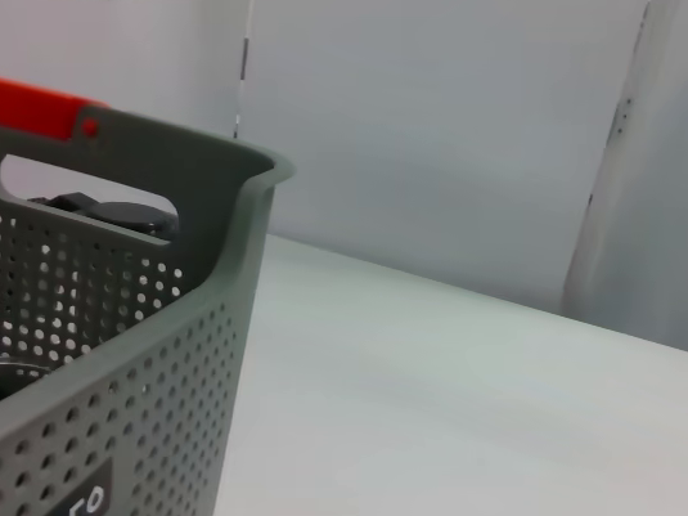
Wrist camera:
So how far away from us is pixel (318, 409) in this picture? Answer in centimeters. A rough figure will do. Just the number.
54
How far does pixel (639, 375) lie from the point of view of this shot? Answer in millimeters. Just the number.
714
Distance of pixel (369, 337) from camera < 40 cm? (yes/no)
No
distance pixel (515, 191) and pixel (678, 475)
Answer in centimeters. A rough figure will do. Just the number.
38
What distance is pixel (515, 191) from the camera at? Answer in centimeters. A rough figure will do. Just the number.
85
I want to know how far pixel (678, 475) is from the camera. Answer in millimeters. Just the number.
550
